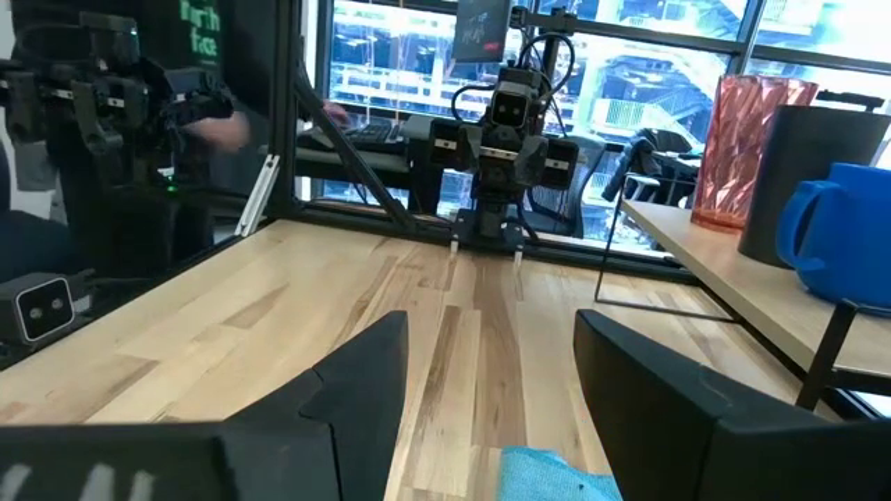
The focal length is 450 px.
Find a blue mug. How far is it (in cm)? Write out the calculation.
Position in the image: (840, 262)
Endpoints: (833, 164), (833, 301)
Size in pixels = 301 - 164 = 137 px
Real size ~ 9.3 cm
Depth = focal length * real size / size in pixels = 450 * 9.3 / 137 = 30.5 cm
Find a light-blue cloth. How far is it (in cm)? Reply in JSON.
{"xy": [539, 479], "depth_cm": 30.0}
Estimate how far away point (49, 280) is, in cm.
37.5
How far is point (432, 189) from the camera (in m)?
1.126
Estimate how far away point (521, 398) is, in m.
0.404
